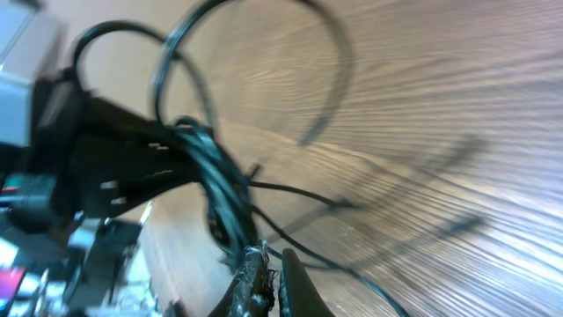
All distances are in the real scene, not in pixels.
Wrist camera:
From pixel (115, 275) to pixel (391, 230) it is 3.77 metres.
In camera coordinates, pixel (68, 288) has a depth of 2.87 metres.
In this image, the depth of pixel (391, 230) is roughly 0.28 metres.
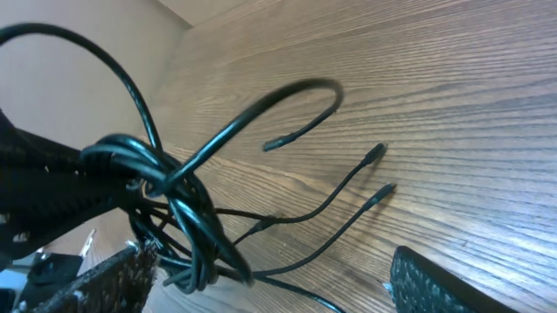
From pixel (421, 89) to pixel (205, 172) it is 0.37 metres.
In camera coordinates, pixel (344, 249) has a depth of 0.28 metres.
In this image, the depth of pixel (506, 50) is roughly 0.25 metres.
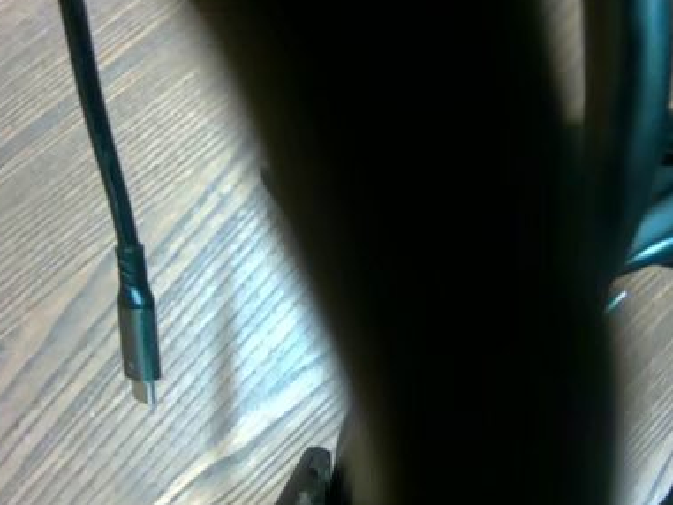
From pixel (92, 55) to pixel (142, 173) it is 0.09 metres.
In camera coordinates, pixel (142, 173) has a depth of 0.34 metres.
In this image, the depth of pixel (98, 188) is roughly 0.34 metres.
